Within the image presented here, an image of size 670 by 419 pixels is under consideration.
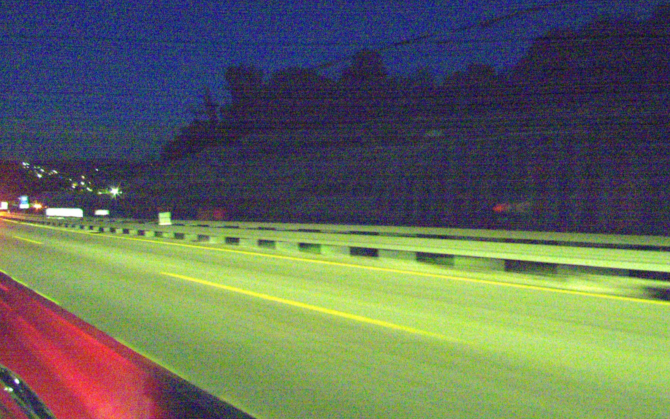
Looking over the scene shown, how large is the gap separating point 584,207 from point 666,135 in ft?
45.2

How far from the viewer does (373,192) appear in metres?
61.4

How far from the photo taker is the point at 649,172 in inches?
1619

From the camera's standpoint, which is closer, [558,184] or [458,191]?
[558,184]

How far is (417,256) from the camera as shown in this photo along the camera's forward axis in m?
10.4

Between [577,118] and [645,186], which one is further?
[577,118]

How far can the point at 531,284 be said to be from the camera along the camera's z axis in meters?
43.2

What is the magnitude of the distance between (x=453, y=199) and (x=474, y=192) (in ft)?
9.55

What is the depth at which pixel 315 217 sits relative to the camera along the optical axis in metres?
69.0

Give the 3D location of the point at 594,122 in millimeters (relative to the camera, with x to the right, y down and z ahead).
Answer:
(38163, -12486, 56963)

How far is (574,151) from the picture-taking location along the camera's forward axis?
44.9 meters

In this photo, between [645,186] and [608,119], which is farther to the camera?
[608,119]

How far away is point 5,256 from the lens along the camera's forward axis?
12.0m

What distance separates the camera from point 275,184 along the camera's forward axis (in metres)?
77.4

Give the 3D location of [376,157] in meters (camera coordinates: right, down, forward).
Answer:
(6.76, -8.28, 62.02)

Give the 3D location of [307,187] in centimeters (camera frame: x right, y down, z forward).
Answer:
(-523, -404, 7130)

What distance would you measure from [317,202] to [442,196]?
23439 millimetres

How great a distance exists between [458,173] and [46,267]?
51042 mm

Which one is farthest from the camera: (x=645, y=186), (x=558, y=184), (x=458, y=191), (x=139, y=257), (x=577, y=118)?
(x=577, y=118)

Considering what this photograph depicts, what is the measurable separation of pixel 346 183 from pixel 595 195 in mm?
34851

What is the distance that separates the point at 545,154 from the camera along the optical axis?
47.2 m

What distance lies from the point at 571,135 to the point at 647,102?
19349 mm

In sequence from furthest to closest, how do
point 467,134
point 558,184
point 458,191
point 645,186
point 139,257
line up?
point 467,134 > point 458,191 > point 558,184 > point 645,186 > point 139,257
